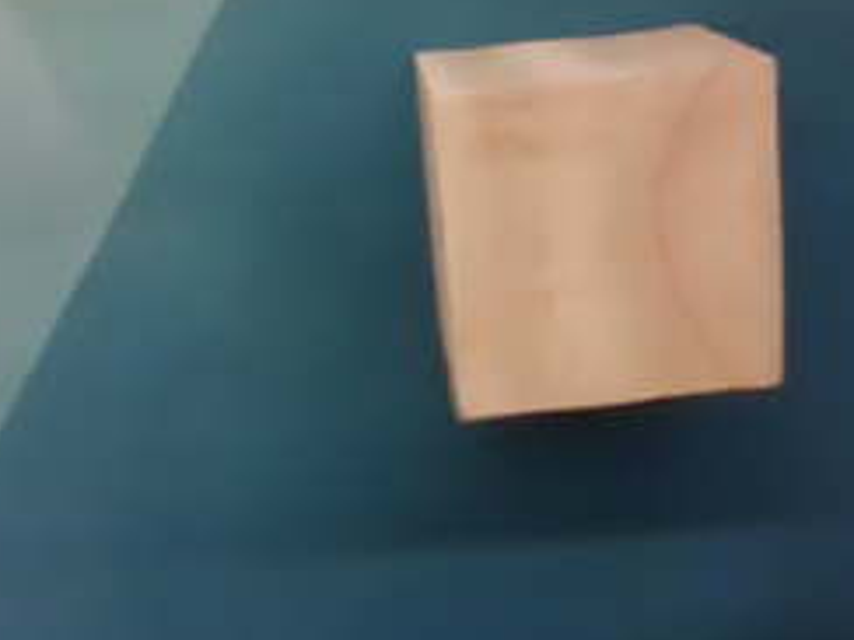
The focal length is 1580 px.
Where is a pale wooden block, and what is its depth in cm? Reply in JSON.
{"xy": [600, 138], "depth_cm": 26.8}
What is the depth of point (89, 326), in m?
0.331
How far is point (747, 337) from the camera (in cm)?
27.9
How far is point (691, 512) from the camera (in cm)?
35.4
